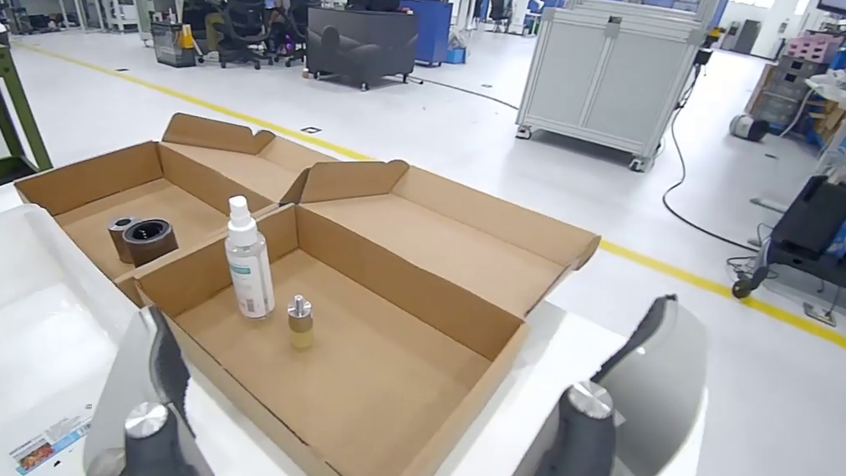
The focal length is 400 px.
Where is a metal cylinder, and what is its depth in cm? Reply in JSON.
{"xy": [149, 240], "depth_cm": 43.3}
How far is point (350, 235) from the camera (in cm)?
48.1
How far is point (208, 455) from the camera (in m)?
0.329
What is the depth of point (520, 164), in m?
2.347
